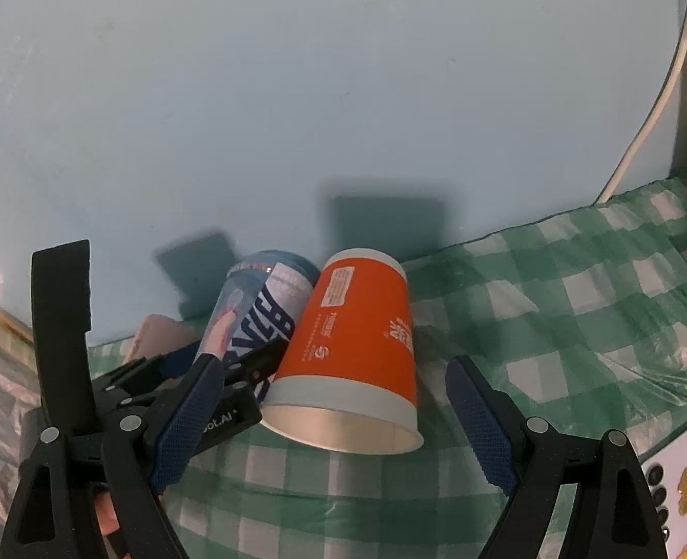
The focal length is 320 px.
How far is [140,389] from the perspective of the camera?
167 millimetres

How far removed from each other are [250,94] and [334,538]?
26.7 cm

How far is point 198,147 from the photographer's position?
174 mm

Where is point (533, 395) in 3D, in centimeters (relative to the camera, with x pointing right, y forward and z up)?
(11.0, 15.0, -6.7)

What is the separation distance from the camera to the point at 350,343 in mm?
140

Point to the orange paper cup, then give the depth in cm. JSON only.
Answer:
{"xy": [362, 347], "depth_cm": 13.8}

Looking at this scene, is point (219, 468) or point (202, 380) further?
point (219, 468)

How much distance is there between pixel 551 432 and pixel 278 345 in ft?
0.498

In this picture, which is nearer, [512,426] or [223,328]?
[512,426]

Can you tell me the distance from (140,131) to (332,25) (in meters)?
0.136

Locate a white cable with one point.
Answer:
[655, 113]

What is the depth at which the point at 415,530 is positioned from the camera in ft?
0.441

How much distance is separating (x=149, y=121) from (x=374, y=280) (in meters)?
0.172

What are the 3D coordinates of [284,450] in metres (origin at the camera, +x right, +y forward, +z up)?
(-0.041, 0.198, -0.121)

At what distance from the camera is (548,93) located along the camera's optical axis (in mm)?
137

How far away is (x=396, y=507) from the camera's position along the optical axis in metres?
0.147

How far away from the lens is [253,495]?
0.184m

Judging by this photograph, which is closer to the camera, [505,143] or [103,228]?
[505,143]

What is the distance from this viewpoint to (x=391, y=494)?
6.06 inches
